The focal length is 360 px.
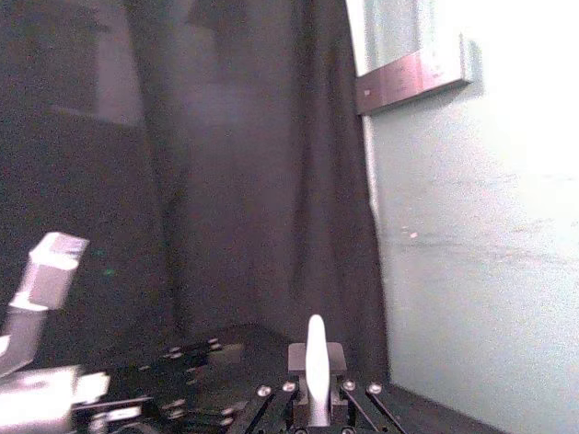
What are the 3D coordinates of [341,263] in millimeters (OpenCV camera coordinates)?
(126, 111, 868)

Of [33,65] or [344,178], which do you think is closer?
[33,65]

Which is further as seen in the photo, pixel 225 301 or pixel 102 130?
pixel 225 301

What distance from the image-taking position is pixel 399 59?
750 mm

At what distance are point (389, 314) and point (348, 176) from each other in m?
0.351

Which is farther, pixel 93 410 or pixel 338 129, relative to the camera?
pixel 338 129

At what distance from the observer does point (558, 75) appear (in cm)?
56.6

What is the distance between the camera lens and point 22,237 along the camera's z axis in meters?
0.641

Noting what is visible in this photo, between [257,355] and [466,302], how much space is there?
1.394ft

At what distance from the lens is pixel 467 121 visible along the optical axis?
2.253 feet

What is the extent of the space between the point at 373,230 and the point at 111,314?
58.9 centimetres

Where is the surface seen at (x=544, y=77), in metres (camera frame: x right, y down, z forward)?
(0.412, -0.226, 0.581)

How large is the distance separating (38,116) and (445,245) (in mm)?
813

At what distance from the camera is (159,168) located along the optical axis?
2.422 feet

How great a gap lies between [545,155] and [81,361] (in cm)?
90.7

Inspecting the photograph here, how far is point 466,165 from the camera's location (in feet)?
2.286

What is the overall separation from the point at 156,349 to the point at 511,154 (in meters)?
0.771

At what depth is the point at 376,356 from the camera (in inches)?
33.64

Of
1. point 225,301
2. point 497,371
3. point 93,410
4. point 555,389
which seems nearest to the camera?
point 93,410

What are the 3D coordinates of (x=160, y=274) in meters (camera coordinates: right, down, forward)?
(-0.267, 0.119, 0.749)

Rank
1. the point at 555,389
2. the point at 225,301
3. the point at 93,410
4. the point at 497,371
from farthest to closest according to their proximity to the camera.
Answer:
the point at 225,301
the point at 497,371
the point at 555,389
the point at 93,410

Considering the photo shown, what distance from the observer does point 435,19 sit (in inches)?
28.13

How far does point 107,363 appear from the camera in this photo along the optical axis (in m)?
0.689
